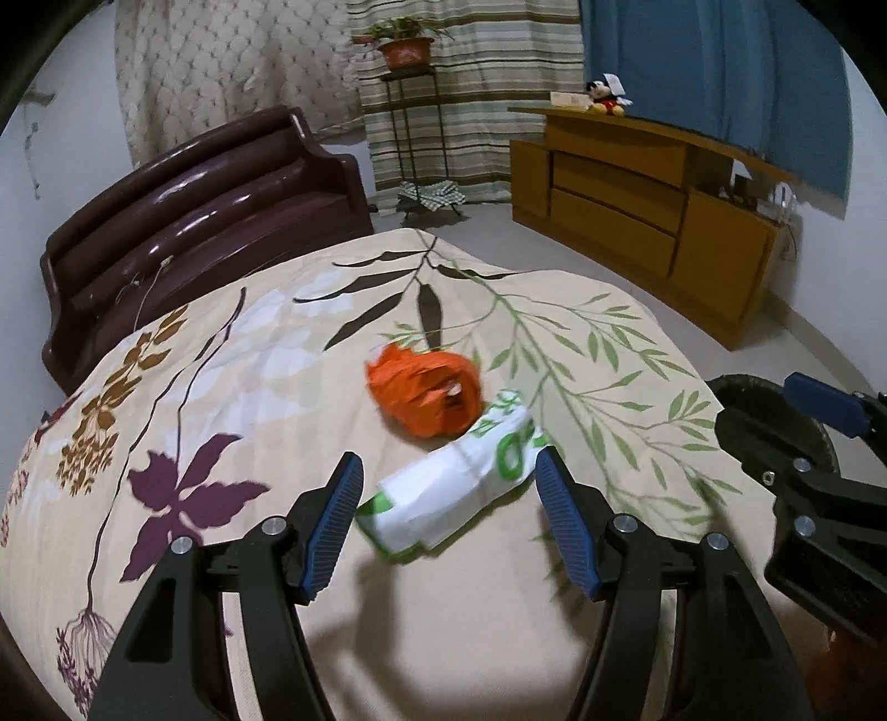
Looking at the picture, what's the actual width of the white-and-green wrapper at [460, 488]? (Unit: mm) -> approx. 31 millimetres
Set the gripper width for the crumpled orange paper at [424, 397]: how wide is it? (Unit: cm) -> approx. 5.4 centimetres
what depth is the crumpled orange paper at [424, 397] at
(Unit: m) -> approx. 0.147 metres
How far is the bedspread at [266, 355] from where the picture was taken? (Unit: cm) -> approx. 22.3 centimetres
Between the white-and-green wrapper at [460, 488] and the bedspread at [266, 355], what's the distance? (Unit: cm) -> approx. 18.1 centimetres
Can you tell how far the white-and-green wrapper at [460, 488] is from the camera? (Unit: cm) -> approx. 11.9 centimetres
